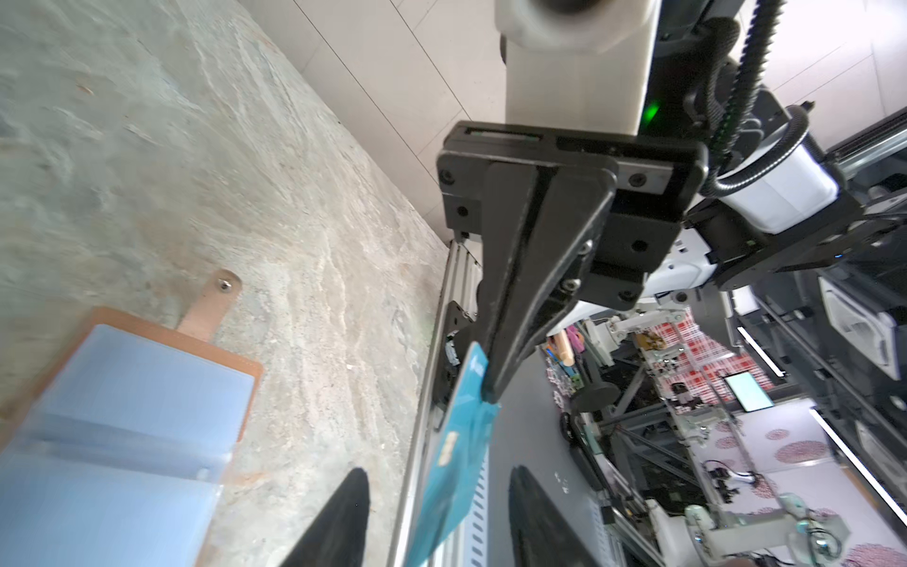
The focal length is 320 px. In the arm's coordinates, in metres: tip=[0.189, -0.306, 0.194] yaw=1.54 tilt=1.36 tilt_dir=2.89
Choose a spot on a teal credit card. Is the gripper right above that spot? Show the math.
Teal credit card: pixel (451, 483)
Going straight down, the gripper lands at: (433, 485)
Error right in the picture ≈ -0.001 m
Error up in the picture ≈ -0.001 m
Picture right, in the arm's axes = (cos(yaw), sin(yaw)) = (cos(1.54), sin(1.54)) = (0.031, 1.000)
Picture up, in the arm's axes = (-sin(yaw), cos(yaw)) = (-1.000, 0.031)
Move = error right × picture right + error up × picture up = -0.001 × (0.031, 1.000) + (-0.001) × (-1.000, 0.031) = (0.001, -0.001) m
Goal = tip + move = (0.189, -0.306) + (0.001, -0.001) = (0.190, -0.307) m
Length of the move = √(0.001² + (-0.001)²) = 0.001 m
Lined up (within 0.02 m)? 0.001 < 0.02, so yes
